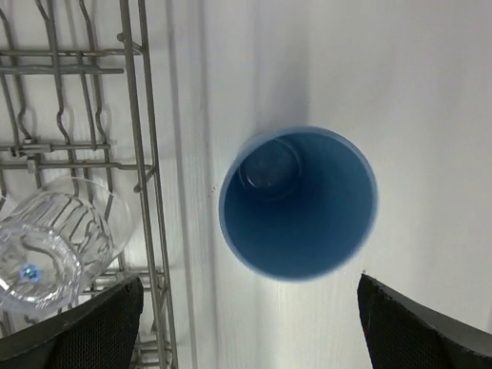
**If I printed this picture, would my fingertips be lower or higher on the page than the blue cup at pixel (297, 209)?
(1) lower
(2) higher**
1

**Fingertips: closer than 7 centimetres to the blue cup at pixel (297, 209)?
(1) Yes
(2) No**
2

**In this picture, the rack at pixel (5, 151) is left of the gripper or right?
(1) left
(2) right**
1

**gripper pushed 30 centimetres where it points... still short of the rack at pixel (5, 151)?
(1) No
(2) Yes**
1

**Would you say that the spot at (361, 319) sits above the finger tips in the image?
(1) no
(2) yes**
1

